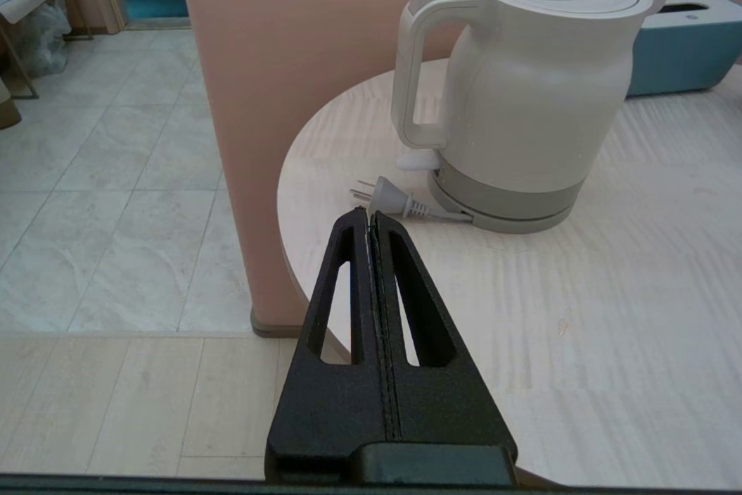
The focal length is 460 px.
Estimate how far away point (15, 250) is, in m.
1.446
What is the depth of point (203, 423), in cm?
106.5
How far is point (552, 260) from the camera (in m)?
0.398
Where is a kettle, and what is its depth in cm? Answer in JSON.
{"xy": [524, 108], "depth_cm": 34.3}
